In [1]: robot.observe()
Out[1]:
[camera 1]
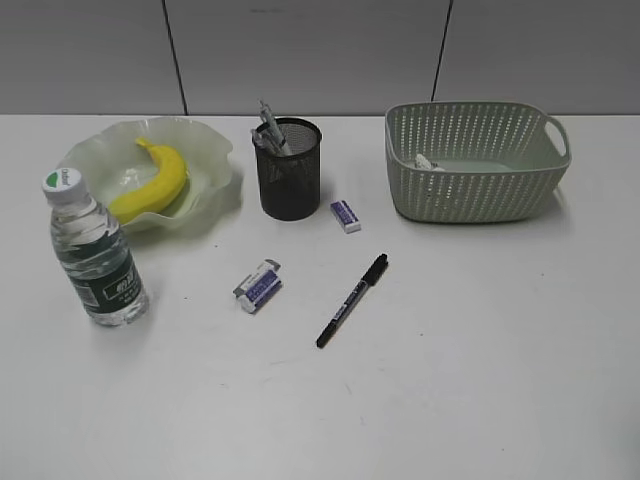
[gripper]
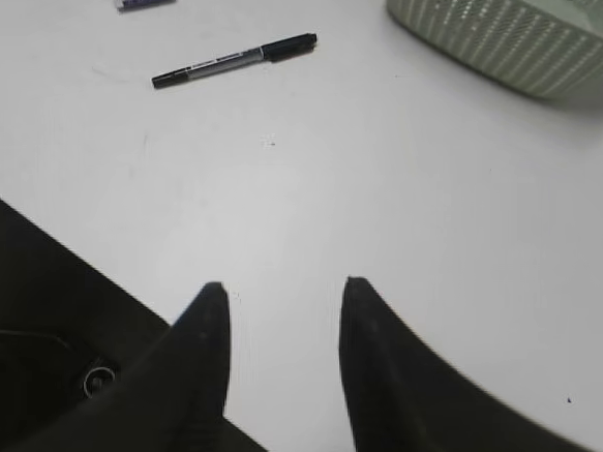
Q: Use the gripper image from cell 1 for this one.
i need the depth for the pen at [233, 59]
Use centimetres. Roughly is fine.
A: Looks like 39 cm.
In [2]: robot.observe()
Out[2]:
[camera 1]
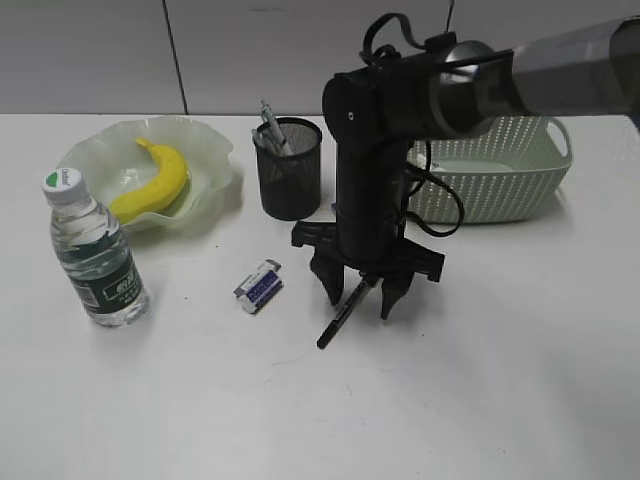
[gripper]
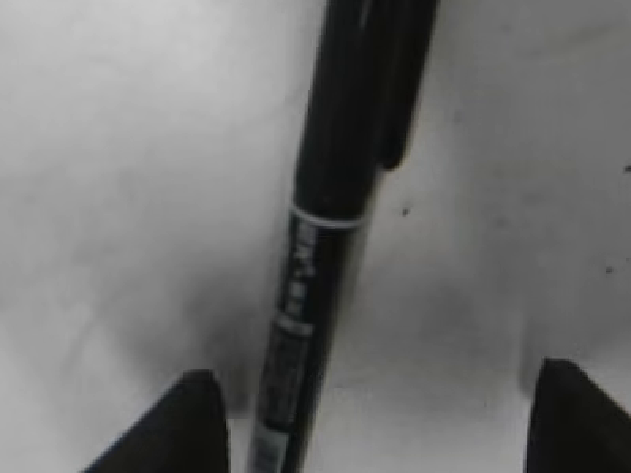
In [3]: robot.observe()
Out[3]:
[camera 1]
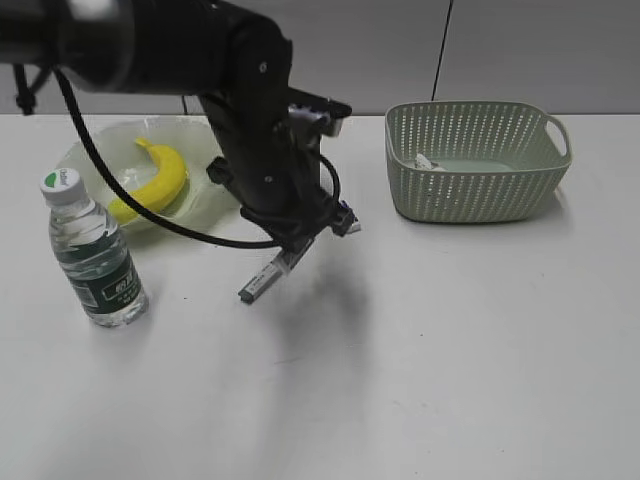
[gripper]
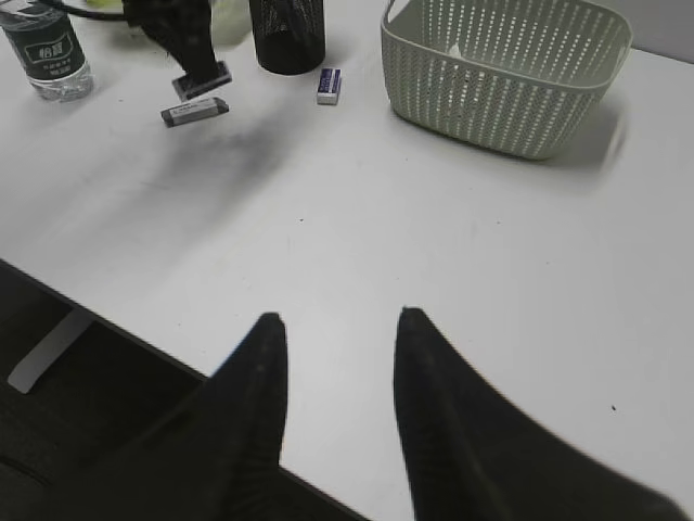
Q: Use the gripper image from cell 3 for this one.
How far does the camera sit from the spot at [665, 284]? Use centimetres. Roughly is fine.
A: I'd estimate 40 cm.
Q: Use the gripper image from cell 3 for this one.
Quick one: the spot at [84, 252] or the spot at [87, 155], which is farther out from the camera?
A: Farther: the spot at [87, 155]
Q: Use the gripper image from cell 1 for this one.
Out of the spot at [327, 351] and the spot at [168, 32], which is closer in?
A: The nearer one is the spot at [327, 351].
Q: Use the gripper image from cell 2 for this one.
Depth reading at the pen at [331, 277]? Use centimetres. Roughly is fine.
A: It's about 11 cm away.
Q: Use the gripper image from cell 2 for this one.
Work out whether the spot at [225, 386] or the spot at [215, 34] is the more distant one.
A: Looks like the spot at [225, 386].
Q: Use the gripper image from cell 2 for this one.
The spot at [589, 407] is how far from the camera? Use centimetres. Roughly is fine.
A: Close to 10 cm.
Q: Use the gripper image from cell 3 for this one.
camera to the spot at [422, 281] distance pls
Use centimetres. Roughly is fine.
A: Around 40 cm.
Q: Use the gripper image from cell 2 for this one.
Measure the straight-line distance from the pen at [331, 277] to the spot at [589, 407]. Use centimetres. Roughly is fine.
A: About 4 cm, straight-line.
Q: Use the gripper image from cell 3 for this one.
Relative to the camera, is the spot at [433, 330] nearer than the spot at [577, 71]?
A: yes
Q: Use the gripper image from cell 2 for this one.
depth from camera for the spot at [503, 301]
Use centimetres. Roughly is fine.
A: Close to 12 cm.
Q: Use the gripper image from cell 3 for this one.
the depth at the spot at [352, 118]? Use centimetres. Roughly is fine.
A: It's 53 cm away.
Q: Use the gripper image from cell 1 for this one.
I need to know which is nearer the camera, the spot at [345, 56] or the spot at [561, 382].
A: Should be the spot at [561, 382].
